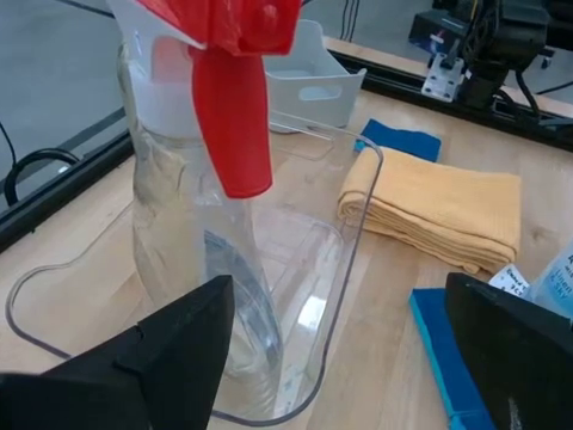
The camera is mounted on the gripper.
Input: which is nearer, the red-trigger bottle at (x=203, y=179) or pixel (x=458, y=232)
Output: The red-trigger bottle at (x=203, y=179)
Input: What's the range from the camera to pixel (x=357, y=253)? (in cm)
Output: 38.2 cm
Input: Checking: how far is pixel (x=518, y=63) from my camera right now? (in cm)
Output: 53.0 cm
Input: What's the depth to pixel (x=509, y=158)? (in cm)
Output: 52.9 cm
